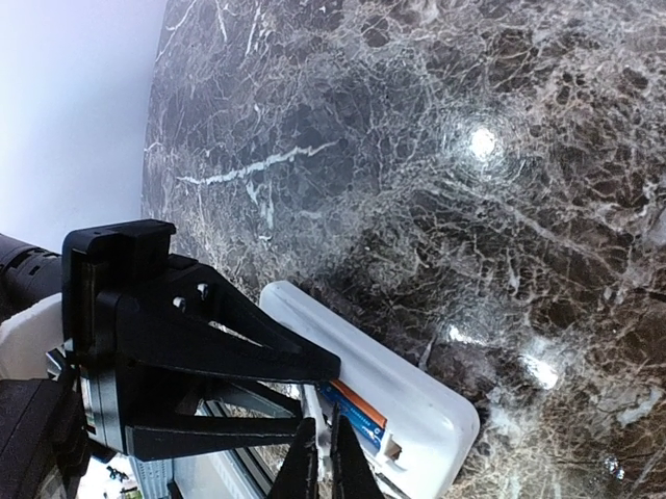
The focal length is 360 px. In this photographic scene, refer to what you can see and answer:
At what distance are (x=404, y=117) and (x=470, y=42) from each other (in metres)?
0.039

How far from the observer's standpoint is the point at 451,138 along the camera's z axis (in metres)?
0.112

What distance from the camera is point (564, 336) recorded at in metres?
0.085

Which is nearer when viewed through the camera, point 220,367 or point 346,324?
point 220,367

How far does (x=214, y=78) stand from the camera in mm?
280

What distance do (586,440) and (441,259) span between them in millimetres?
79

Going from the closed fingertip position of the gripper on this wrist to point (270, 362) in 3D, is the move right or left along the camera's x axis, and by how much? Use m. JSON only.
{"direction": "left", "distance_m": 0.018}

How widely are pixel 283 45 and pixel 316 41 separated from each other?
0.117ft

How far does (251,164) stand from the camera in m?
0.228

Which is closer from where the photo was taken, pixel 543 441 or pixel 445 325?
pixel 543 441

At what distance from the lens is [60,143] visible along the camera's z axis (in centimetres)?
49.5

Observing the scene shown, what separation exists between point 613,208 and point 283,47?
0.191m

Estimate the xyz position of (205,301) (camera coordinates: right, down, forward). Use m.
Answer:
(-0.050, 0.022, 0.143)

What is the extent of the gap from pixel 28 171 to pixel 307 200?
1.999 feet

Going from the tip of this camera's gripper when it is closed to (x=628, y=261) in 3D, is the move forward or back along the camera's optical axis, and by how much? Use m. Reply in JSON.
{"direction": "back", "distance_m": 0.024}

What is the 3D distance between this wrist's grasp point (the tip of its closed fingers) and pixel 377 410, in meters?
0.035

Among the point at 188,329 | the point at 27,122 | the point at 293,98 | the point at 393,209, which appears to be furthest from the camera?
the point at 27,122

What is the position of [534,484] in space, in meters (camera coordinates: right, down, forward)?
(0.071, 0.079, 0.088)

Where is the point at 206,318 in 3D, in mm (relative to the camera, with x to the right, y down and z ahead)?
(-51, 30, 147)

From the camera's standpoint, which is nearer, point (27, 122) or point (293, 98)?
point (293, 98)

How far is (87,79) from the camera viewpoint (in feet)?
1.585

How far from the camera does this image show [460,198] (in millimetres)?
112

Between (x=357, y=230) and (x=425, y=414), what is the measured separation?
8.0 cm

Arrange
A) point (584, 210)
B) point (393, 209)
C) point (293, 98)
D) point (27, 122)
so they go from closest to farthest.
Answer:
1. point (584, 210)
2. point (393, 209)
3. point (293, 98)
4. point (27, 122)

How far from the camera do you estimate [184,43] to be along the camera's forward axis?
1.200ft

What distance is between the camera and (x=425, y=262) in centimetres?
12.5

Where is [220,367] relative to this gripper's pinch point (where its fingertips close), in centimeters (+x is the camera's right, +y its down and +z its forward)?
(-3.5, -1.3, 1.7)
